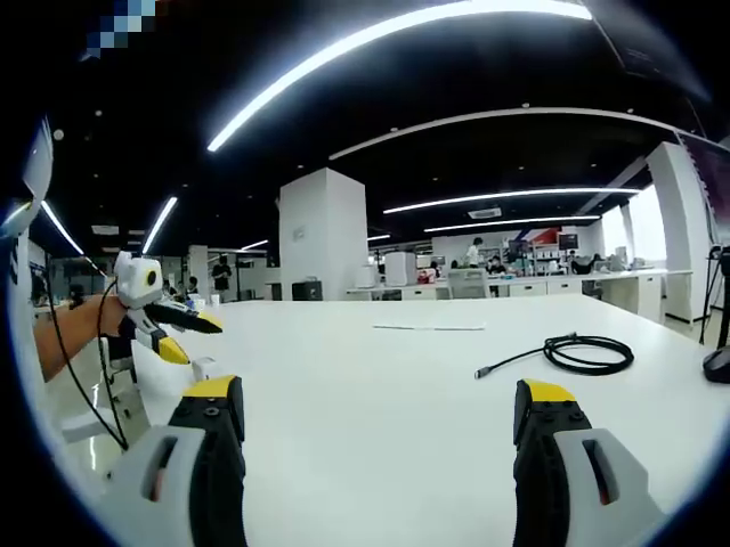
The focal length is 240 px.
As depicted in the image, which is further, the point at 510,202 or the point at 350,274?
the point at 510,202

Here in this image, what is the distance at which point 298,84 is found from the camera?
1.705 meters

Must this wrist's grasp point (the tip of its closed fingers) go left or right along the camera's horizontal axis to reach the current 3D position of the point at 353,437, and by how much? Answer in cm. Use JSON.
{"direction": "left", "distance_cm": 3.4}

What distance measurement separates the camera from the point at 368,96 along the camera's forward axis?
2.013m

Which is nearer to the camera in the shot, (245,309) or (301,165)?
(245,309)

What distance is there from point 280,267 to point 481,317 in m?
3.688

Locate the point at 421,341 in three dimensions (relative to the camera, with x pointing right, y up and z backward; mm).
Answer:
(90, -131, -487)

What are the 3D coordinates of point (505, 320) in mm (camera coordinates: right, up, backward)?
(341, -113, -574)

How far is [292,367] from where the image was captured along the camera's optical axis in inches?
14.36

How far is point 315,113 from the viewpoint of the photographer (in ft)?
7.222

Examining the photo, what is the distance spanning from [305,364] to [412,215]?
18.598ft

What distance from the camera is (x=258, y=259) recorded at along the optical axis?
5166 mm

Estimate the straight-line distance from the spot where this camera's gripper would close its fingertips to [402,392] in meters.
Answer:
0.163

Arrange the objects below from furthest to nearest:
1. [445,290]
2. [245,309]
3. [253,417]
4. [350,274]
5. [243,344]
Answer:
[350,274], [445,290], [245,309], [243,344], [253,417]

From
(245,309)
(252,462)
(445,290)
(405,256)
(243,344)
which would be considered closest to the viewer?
(252,462)

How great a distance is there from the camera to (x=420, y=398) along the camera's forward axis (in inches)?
9.72

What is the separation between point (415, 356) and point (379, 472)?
10.87 inches

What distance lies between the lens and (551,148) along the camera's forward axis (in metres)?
2.624

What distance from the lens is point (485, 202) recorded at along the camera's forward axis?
486.5 cm

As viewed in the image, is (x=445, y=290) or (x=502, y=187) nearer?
(x=445, y=290)

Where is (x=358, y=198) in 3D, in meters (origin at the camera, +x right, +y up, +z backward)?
(-0.339, 1.394, -4.024)

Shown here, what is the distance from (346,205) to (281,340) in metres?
3.437

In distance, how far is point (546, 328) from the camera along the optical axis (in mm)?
436

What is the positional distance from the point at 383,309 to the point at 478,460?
2.892 feet

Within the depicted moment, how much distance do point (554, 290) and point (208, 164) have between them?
471.6 centimetres

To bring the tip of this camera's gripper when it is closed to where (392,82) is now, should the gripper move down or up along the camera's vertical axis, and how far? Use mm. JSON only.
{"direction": "up", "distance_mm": 2025}

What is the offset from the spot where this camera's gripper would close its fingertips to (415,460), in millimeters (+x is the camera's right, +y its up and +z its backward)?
(17, -83, -15)
